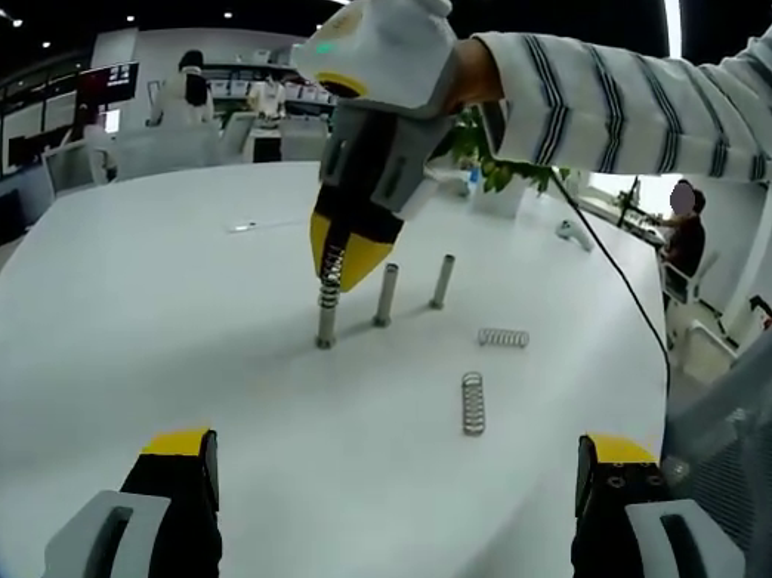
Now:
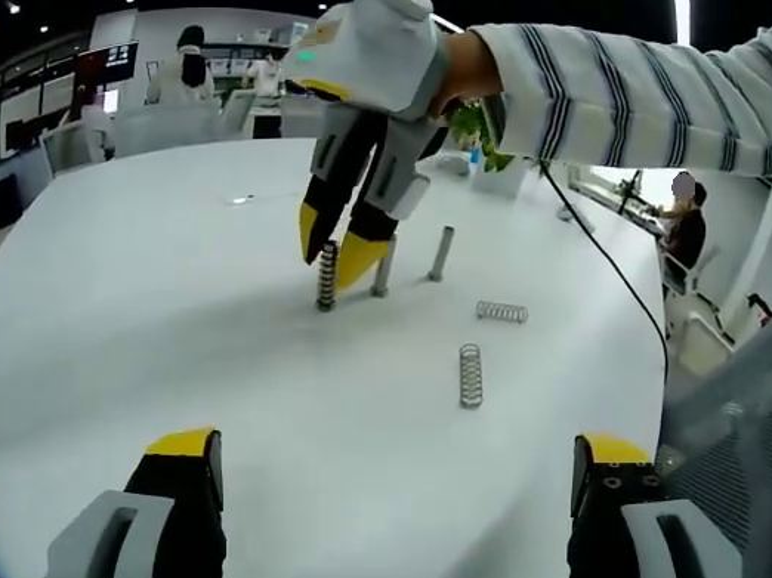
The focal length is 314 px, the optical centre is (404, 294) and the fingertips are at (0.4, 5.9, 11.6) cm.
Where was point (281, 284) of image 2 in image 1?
[283, 317]
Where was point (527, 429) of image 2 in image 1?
[528, 452]
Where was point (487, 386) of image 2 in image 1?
[488, 413]
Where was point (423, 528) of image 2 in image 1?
[425, 547]
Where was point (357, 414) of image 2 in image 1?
[360, 444]
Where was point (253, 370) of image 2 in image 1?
[256, 401]
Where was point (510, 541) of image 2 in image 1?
[511, 554]
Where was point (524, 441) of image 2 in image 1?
[525, 463]
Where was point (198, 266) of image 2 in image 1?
[201, 297]
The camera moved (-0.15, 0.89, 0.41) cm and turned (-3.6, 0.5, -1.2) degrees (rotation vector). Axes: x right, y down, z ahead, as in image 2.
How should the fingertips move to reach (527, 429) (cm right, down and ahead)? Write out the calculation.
Same point in image 1: (528, 452)
Lens distortion: too large to triangulate
Depth ~ 18.9 cm
Right of the camera ~ 8.4 cm
Down from the camera ~ 9.3 cm
From the fingertips = (right, down, depth) - fingertips = (8.4, 9.3, 18.9) - (0.4, 5.9, 11.6) = (8.0, 3.4, 7.3) cm
Would closing now pinch that exact spot? no
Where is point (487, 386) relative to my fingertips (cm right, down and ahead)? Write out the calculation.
Same point in image 1: (488, 413)
Lens distortion: small
Without the rotation = (488, 413) rotated by (3.6, -0.5, 1.2) degrees = (481, 392)
Disparity in x = 481 - 487 = -6 px, too small to triangulate
Depth ~ 21.8 cm
Right of the camera ~ 6.1 cm
Down from the camera ~ 6.8 cm
From the fingertips = (right, down, depth) - fingertips = (6.1, 6.8, 21.8) - (0.4, 5.9, 11.6) = (5.7, 0.9, 10.2) cm
Would closing now pinch that exact spot? no
